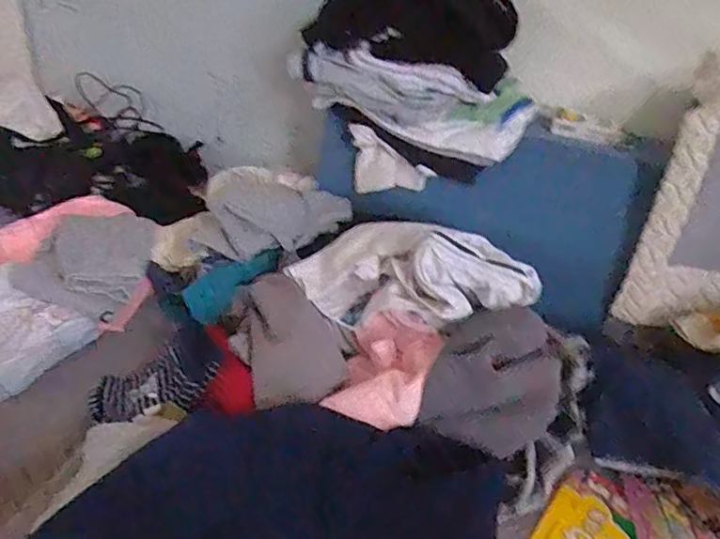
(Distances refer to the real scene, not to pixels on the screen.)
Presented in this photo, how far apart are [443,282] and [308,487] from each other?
0.991 ft

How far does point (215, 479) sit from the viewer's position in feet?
1.862

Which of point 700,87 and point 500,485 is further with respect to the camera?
point 700,87

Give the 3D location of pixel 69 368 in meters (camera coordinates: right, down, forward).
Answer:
(-0.431, 0.147, 0.825)

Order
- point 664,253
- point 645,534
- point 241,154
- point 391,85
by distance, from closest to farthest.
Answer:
point 645,534 < point 664,253 < point 391,85 < point 241,154

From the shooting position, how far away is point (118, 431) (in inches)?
24.95

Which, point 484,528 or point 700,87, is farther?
point 700,87

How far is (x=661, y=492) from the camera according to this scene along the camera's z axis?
71.3 centimetres

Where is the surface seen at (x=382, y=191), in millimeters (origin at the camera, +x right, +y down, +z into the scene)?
(39, -138, 978)

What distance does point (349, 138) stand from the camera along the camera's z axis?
0.974 metres

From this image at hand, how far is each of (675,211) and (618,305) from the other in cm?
17.2

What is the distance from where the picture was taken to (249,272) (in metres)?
0.902

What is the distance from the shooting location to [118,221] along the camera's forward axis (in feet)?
3.380

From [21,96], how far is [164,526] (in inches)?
51.75

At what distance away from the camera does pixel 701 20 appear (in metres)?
0.895

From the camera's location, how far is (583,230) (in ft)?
2.963

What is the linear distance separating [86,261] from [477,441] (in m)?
0.679

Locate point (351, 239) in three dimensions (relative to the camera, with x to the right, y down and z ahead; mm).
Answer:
(-14, -46, 857)

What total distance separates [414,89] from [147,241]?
1.744 feet

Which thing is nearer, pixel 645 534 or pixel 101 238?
pixel 645 534

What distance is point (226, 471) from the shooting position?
0.573 metres

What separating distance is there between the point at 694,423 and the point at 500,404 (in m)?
0.234

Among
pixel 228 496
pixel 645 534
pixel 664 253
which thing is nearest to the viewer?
pixel 228 496
